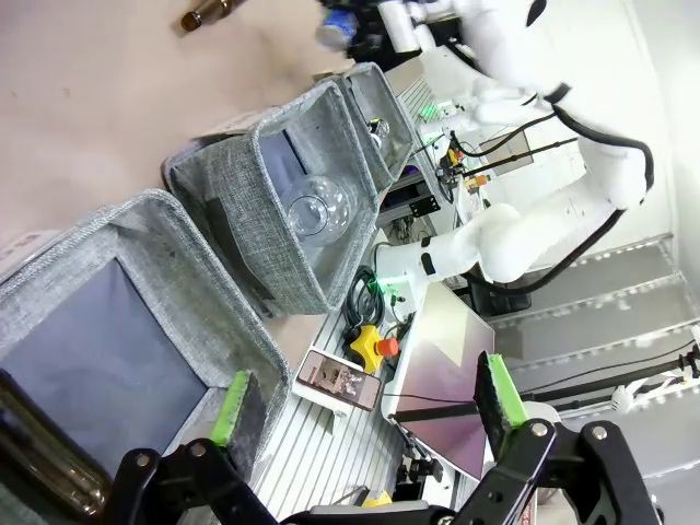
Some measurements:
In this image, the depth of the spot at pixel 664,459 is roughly 178.2cm.
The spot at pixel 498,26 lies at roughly 46.2cm from the camera.
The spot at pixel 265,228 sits 36.6cm from the camera.
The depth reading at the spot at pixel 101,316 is 28.2cm.
